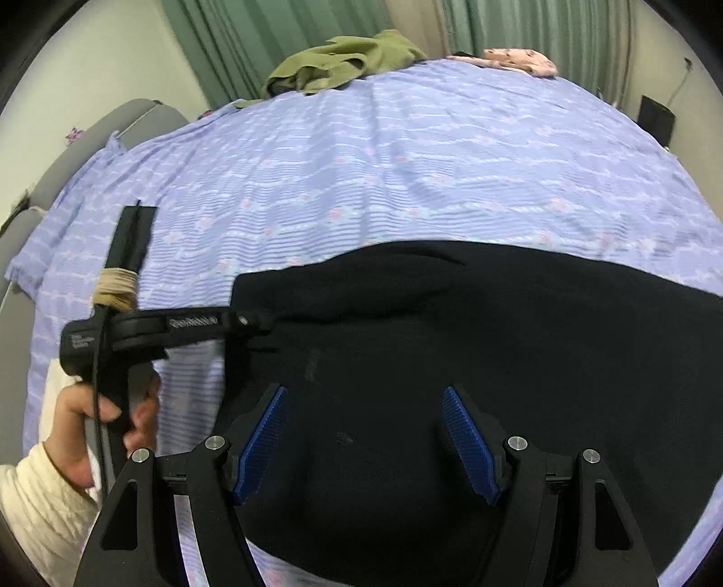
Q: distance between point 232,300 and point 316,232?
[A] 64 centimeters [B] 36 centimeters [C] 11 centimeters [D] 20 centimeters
C
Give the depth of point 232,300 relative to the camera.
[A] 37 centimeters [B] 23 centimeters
B
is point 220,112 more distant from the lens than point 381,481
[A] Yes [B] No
A
